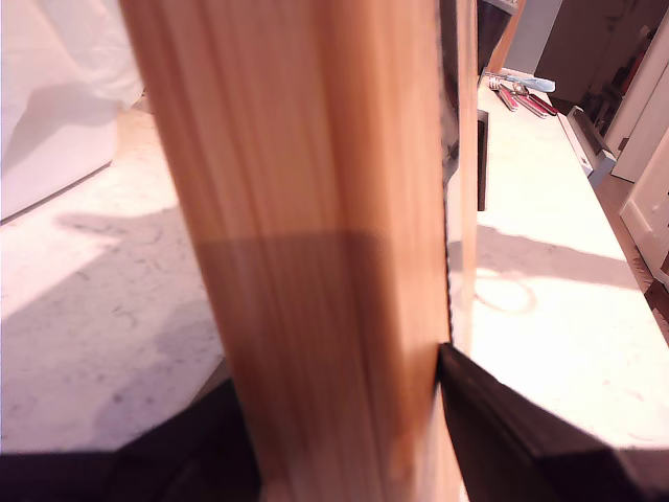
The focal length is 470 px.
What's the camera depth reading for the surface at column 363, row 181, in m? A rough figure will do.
0.07 m
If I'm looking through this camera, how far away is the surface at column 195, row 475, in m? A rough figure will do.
0.08 m
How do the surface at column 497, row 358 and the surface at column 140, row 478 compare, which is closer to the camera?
The surface at column 140, row 478
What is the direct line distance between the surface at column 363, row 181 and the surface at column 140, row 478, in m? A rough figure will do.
0.05 m
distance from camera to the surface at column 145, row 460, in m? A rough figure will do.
0.07 m
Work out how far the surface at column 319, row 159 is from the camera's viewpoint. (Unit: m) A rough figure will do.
0.07 m
